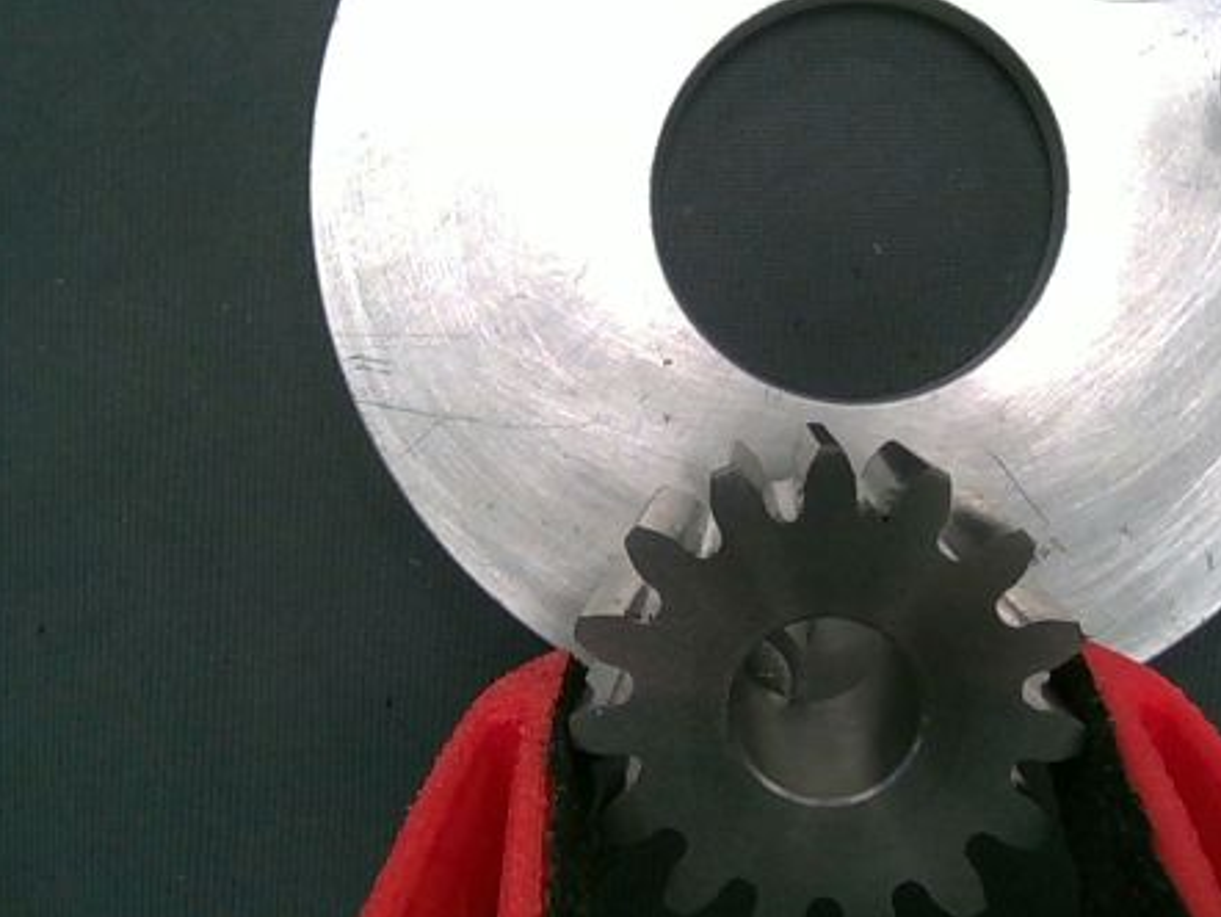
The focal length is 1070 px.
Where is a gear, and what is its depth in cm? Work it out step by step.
Location: (819, 700)
Edge pixels: (681, 910), (959, 508)
Apparent size = √((959 - 681)² + (910 - 508)²) = 489 px
True size ≈ 4.0 cm
Distance = focal length × true size / apparent size = 1070 × 4.0 / 489 = 8.8 cm
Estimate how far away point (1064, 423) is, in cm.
13.4
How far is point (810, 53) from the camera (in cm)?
13.7
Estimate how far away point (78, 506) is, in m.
0.15
